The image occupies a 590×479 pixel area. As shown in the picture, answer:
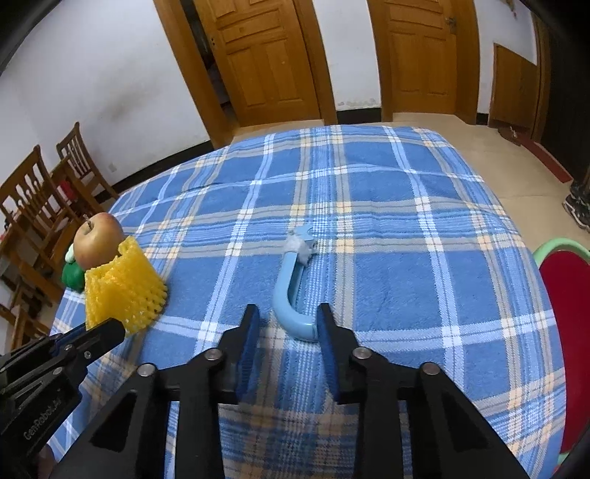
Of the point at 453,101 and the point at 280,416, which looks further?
the point at 453,101

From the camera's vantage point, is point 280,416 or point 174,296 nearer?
point 280,416

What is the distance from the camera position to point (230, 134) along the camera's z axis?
175.0 cm

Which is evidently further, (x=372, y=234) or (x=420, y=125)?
(x=420, y=125)

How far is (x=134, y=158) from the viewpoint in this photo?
1597mm

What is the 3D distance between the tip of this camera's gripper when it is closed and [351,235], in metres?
0.070

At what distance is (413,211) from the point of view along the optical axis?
0.157 m

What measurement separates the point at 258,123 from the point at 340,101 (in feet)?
2.638

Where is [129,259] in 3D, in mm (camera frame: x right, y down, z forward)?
(-108, 5, 126)

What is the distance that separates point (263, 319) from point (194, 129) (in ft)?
6.004

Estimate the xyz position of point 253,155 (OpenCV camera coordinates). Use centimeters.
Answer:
(-4.5, -11.9, 26.0)

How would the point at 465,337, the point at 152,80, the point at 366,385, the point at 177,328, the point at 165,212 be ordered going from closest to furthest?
the point at 366,385, the point at 465,337, the point at 177,328, the point at 165,212, the point at 152,80

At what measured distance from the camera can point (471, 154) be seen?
40.67 inches

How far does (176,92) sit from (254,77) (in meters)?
0.654

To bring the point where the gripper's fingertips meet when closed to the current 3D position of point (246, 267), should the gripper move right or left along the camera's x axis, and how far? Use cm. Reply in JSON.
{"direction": "left", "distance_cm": 3.2}

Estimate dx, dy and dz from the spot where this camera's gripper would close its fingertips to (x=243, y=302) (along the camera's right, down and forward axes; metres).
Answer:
(-0.031, -0.004, 0.015)

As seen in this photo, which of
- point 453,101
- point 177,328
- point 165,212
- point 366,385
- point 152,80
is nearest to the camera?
point 366,385

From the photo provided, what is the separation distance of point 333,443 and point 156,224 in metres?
0.262

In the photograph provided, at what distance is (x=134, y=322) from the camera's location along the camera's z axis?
0.133 metres

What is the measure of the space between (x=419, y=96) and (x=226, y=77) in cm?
167.0

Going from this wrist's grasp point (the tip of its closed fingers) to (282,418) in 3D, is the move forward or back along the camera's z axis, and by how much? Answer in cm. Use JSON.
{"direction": "back", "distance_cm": 3.4}

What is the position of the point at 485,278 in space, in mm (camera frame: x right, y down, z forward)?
(131, 18, 110)

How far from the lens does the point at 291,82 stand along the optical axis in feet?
4.686

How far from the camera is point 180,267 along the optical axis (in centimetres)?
17.7

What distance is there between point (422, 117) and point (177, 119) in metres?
1.986

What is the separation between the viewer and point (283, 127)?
1.667 meters

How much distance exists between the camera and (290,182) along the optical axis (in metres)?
0.210
